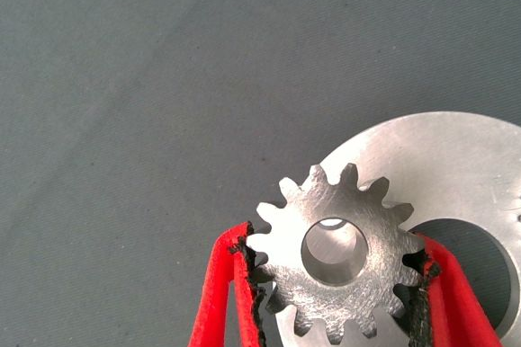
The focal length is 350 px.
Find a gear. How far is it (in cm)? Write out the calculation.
Pixel: (335, 298)
Edge pixels: (311, 167), (363, 333)
Span in pixels = √((363 - 311)² + (333 - 167)²) = 174 px
Real span ≈ 3.8 cm
Distance from the camera = focal length · real span / span in pixels = 350 · 3.8 / 174 = 7.6 cm
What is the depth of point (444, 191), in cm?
13.4
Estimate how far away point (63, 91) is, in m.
0.170
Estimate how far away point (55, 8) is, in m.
0.178
